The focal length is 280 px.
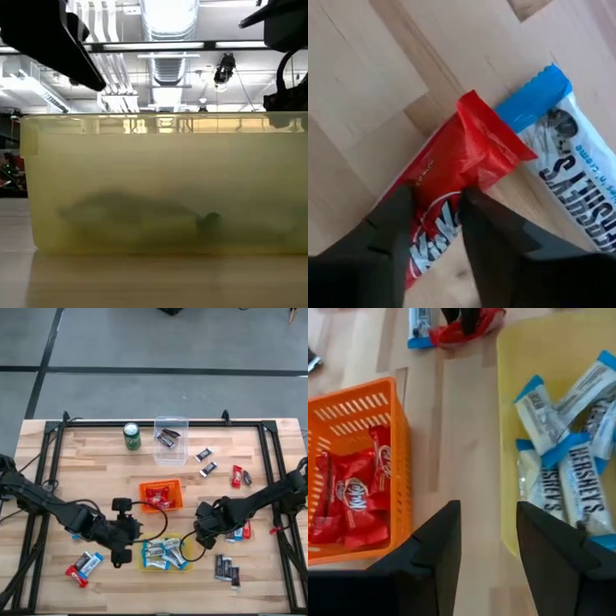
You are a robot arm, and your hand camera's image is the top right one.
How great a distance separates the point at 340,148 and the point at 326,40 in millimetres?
42

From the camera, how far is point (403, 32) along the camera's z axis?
0.342 ft

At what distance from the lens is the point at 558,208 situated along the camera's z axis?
129 millimetres

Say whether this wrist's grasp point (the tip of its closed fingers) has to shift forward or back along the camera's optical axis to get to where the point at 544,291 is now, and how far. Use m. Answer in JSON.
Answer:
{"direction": "back", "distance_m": 0.056}

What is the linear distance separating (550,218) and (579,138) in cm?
3.9

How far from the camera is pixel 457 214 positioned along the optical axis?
0.105m

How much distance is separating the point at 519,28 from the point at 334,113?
0.081 metres

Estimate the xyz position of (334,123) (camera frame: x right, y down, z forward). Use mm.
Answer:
(-50, -12, 104)

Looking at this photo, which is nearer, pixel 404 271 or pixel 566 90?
pixel 404 271

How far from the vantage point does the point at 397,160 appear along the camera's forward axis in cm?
11.2

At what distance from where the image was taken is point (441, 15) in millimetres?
106

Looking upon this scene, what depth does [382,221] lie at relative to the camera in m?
0.072

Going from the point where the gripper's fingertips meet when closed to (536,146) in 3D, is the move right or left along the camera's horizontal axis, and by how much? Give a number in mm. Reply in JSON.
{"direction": "right", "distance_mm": 36}

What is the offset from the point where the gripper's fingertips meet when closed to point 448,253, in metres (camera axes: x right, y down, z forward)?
(0.002, 0.026, 0.015)

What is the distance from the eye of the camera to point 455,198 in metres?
0.101

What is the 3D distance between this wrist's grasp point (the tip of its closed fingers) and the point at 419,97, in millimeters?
42

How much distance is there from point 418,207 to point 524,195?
50 millimetres

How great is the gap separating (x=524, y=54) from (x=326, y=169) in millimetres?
93

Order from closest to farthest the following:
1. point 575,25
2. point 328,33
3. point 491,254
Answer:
1. point 491,254
2. point 328,33
3. point 575,25

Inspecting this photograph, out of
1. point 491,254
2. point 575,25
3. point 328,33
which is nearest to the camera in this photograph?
point 491,254

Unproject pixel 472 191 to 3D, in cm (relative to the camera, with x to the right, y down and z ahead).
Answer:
(0.3, 1.3, 10.1)

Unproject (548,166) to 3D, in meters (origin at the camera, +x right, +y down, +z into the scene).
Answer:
(0.033, 0.005, 0.116)

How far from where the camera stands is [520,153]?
0.350 feet

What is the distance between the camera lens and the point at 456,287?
0.129 metres

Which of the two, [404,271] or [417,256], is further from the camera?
[417,256]

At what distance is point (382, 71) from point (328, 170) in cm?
4.6

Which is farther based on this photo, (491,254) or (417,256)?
(417,256)
